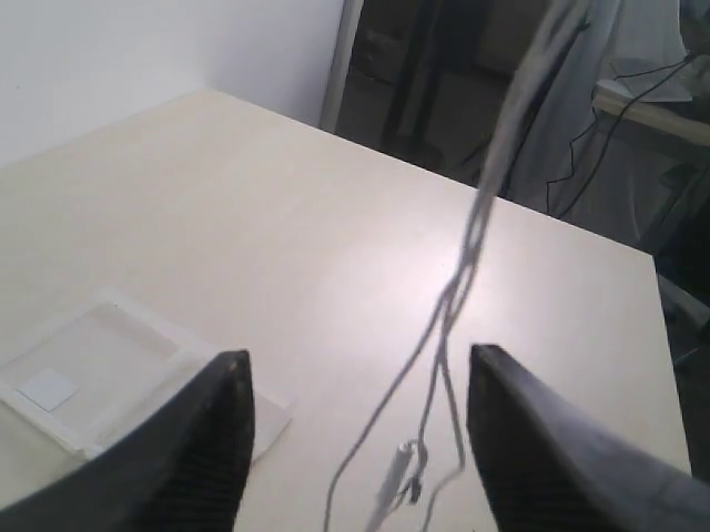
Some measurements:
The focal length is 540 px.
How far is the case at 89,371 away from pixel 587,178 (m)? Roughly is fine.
approximately 1.37 metres
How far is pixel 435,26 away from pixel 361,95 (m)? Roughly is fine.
approximately 0.72 metres
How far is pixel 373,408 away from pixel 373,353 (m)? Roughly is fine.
approximately 0.06 metres
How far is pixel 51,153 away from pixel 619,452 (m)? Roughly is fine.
approximately 0.64 metres
